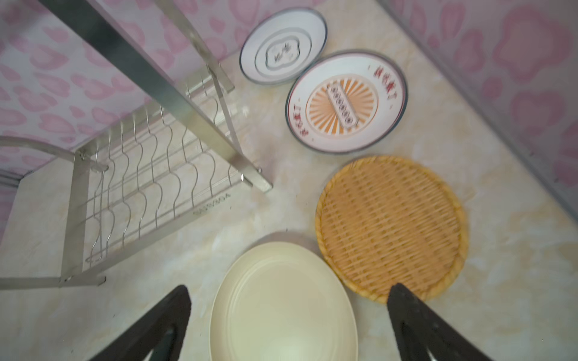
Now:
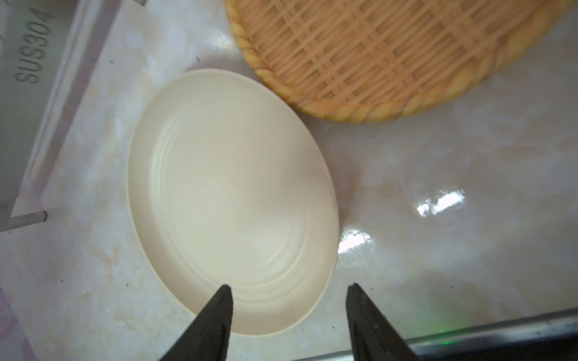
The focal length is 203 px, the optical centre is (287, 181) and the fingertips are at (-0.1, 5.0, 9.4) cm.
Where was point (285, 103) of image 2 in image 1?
[336, 277]
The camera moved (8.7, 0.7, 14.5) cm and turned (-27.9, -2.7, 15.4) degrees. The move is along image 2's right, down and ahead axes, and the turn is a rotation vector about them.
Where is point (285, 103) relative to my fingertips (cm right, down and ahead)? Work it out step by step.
Match in image 1: (336, 277)
Lens distortion: small
Without the rotation = (336, 277) rotated by (27.9, 2.7, -15.4) degrees = (351, 157)
Disparity in x = 351 − 285 = 66 px
Pixels from centre = 351 − 287 = 64 px
Depth = (focal length × move right − pixels from centre × move ahead) / disparity = (203 × 8.7 − 64 × 14.5) / 66 = (1766.1 − 928) / 66 = 838.1 / 66 = 12.7 cm
Right of the camera ≈ -0.1 cm
Down from the camera ≈ -4.6 cm
From the fingertips = (right, down, depth) − fingertips = (-0.1, -4.6, 12.7) − (-0.1, 5.0, 9.4) = (0.0, -9.6, 3.3) cm
Would closing now pinch that exact spot? no
